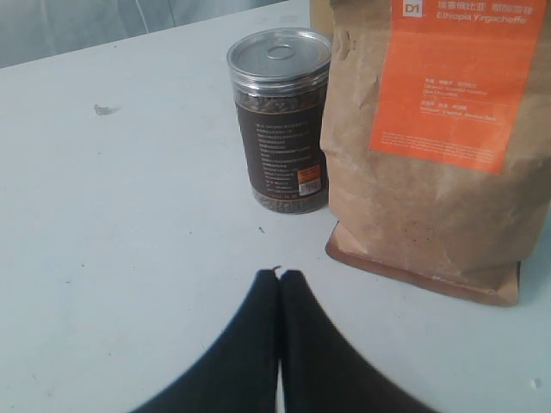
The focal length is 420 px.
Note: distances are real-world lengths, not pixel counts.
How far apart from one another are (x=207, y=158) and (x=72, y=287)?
0.161 meters

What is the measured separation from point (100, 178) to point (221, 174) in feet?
0.382

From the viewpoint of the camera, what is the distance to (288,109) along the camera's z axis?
266 mm

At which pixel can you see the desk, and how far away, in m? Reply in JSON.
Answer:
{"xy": [129, 223], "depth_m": 0.344}

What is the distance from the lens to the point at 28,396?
0.241 metres

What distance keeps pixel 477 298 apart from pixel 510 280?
22mm

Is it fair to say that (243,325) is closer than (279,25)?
Yes

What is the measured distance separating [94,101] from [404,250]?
42.5 centimetres

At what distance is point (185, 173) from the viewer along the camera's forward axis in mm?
387

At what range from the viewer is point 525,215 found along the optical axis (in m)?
0.217

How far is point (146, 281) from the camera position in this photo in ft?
0.967

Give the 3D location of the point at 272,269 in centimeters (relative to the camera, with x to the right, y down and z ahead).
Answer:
(-0.1, 5.6, 28.7)

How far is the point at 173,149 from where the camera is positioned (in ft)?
1.381

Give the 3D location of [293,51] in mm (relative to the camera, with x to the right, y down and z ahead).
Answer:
(13, -92, 286)

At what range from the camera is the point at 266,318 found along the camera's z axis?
0.290 feet

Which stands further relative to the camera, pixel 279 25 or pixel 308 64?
pixel 279 25

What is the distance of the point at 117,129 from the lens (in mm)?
464
